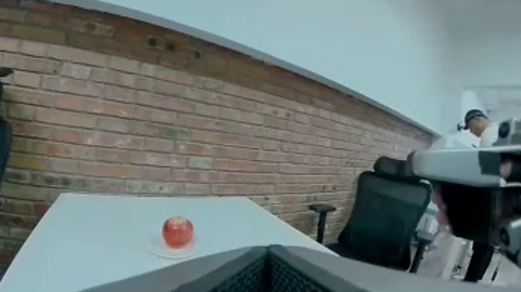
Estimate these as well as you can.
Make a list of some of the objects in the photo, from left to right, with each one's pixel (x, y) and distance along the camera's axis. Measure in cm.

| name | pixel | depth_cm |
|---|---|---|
| white plate | [158, 246] | 52.3 |
| red apple | [177, 231] | 50.7 |
| black office chair | [382, 229] | 131.5 |

